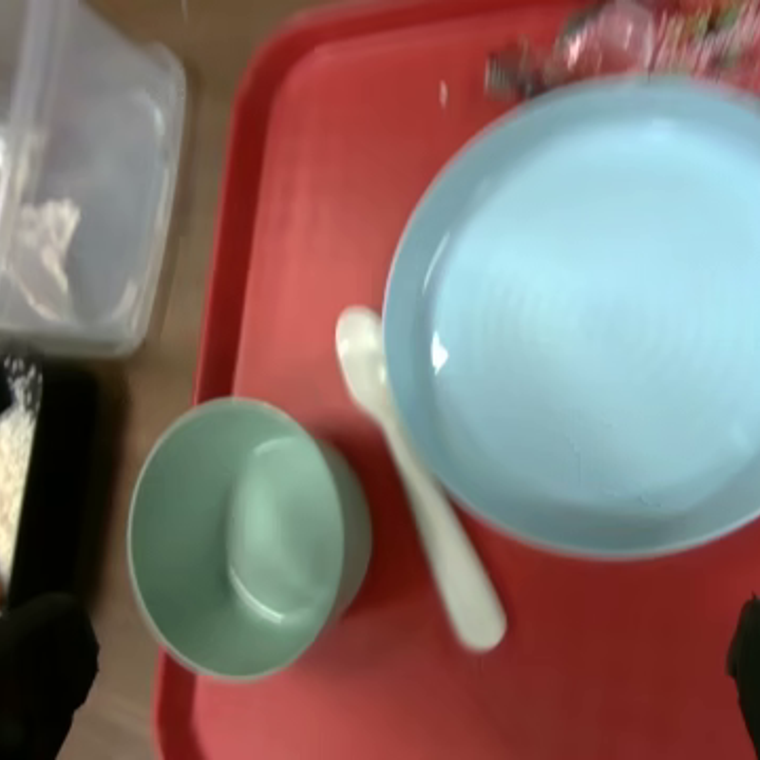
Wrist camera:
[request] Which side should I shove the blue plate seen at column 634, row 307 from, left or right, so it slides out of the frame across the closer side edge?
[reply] left
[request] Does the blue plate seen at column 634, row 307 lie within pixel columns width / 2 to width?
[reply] yes
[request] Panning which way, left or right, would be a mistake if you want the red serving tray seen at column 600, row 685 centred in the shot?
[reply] left
